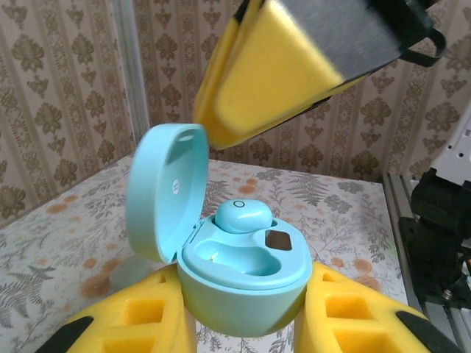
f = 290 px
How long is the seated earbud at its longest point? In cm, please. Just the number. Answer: 2.1
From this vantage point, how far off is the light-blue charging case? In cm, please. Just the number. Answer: 6.8
